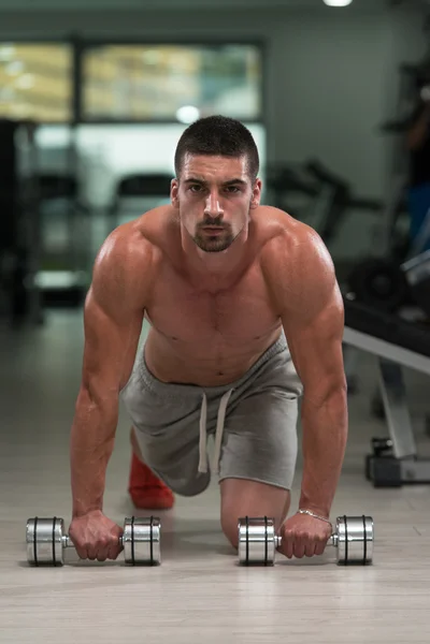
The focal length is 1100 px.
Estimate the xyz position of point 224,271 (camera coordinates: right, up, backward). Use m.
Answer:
(0.02, 0.10, -2.12)

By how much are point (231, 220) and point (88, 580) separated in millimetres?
734

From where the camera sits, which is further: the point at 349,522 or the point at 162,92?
the point at 162,92

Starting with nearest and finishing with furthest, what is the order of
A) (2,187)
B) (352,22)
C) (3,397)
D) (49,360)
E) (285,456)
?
(285,456) → (3,397) → (49,360) → (2,187) → (352,22)

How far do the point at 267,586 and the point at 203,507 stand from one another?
76 centimetres

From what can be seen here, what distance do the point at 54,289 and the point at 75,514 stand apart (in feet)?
25.5

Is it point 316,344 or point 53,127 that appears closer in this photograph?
point 316,344

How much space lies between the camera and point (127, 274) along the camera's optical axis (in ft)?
6.81

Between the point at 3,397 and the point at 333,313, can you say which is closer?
the point at 333,313

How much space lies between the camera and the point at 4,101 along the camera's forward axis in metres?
11.6

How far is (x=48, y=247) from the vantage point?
37.5ft

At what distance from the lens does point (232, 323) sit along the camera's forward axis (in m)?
2.20

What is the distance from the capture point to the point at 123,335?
6.88ft

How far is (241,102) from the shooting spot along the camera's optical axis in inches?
456

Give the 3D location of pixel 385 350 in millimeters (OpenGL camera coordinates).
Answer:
(465, -78, -3010)

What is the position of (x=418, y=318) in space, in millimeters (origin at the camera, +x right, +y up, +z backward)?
(1124, 21, -6082)

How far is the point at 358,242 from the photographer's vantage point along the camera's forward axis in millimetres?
11570

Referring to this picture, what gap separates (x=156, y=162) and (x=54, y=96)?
1.26 meters

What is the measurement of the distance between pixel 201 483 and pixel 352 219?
9.22m

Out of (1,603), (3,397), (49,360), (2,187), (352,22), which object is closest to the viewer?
(1,603)

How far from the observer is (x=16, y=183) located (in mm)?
8578

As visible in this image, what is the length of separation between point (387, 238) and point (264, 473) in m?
4.84

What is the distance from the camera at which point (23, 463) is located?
3.31 m
